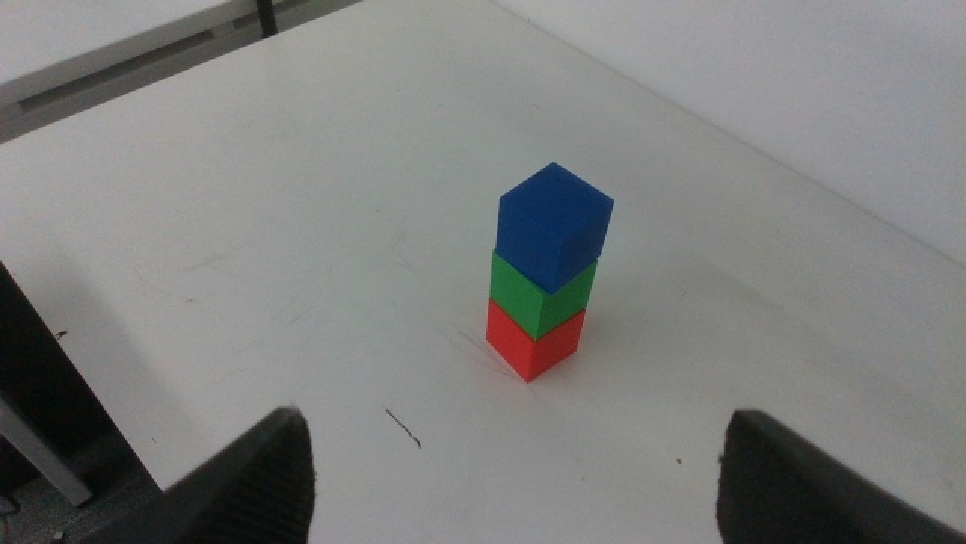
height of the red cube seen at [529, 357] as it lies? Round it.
4 cm
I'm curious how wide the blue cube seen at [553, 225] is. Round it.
7 cm
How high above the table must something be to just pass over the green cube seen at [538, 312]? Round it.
8 cm
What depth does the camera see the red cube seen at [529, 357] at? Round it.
48 cm
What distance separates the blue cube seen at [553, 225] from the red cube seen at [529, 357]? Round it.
12 cm
